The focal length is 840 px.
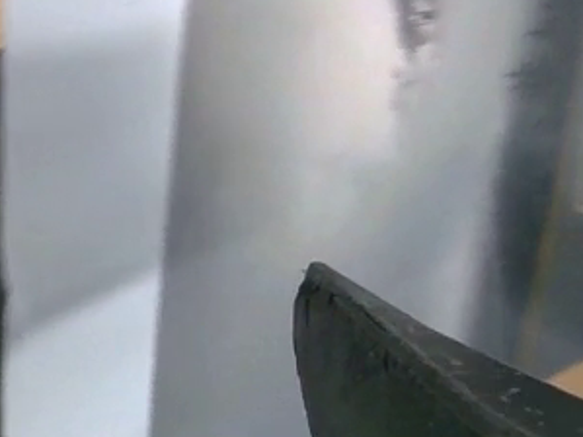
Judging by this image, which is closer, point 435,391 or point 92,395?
point 435,391

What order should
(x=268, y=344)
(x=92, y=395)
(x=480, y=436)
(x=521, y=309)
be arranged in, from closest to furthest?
(x=480, y=436) < (x=92, y=395) < (x=268, y=344) < (x=521, y=309)

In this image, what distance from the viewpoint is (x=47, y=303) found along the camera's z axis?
0.17 meters

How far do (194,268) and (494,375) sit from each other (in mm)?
108

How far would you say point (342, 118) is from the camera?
21.4 cm

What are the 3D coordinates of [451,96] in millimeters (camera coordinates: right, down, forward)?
(42, -33, 243)

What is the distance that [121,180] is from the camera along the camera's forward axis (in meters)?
0.17

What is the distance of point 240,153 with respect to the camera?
195 mm

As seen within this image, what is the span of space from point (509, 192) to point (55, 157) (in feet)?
0.54

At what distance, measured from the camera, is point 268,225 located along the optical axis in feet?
0.69

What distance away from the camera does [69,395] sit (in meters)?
0.19

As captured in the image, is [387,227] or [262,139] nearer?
[262,139]

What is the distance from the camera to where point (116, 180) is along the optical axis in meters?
0.17

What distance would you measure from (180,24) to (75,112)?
0.094 feet

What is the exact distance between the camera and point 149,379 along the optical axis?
0.20 metres

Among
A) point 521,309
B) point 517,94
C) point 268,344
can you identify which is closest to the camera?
point 268,344

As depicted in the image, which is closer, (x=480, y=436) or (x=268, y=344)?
(x=480, y=436)

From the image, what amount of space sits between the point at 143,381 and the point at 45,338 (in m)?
0.03

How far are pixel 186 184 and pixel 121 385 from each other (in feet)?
0.17

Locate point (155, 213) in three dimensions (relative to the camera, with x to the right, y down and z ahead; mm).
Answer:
(-30, -1, 184)

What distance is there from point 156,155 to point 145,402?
6.6 centimetres

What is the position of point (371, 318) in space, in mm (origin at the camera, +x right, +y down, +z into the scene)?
(10, 13, 117)

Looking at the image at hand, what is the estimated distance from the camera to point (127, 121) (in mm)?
169
